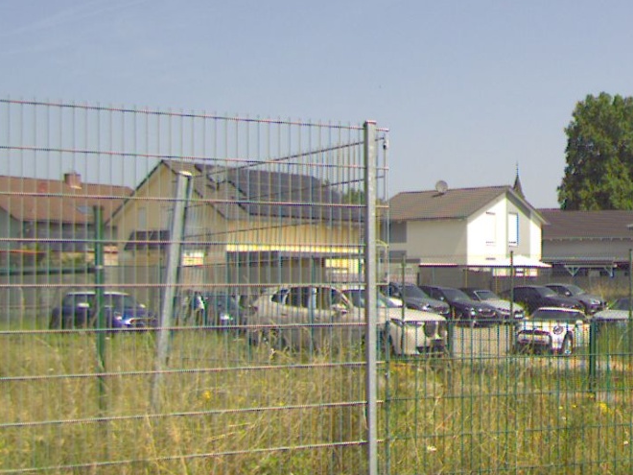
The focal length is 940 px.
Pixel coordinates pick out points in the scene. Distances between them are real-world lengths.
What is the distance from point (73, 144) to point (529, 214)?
63.7 m

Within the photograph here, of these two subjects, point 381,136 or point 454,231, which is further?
point 454,231

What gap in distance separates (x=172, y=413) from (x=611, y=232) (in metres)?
73.6

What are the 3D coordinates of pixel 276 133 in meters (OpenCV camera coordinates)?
(-0.18, -0.50, 5.04)

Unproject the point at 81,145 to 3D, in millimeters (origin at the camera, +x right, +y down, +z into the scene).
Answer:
(-1048, -409, 4866)

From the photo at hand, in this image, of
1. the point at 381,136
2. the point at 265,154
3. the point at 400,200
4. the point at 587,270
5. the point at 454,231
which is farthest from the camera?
the point at 400,200

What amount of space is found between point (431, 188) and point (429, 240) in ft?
17.0

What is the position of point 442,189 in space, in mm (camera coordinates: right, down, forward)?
(8801, -3270, 66346)

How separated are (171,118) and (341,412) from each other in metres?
1.69

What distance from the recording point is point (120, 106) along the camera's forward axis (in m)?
4.86

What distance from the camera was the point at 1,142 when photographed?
4.81m

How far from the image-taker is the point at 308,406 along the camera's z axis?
210 inches

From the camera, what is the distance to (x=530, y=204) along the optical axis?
66236 mm

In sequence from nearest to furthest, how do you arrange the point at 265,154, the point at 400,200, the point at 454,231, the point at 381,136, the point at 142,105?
the point at 142,105 < the point at 381,136 < the point at 265,154 < the point at 454,231 < the point at 400,200

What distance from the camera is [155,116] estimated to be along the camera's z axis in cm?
491

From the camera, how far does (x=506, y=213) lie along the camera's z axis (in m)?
64.7

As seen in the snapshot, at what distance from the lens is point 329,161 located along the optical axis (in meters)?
5.17

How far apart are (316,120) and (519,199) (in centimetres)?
6212

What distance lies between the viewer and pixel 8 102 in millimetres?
4749

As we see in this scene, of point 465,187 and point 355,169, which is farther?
point 465,187

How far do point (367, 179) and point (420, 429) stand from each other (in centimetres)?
777

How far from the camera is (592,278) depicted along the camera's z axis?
51.5 meters

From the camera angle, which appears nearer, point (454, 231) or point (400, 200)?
point (454, 231)
